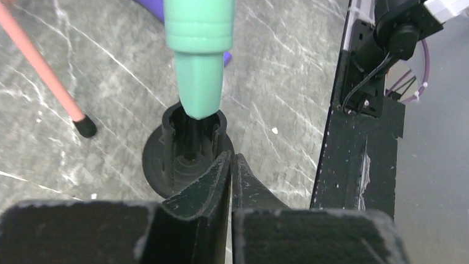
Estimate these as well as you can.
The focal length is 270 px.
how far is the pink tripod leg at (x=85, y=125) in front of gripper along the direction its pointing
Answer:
11.8cm.
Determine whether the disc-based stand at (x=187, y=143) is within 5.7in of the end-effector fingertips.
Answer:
Yes.
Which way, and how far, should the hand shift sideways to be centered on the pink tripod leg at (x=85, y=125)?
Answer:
Left: 18.4cm.
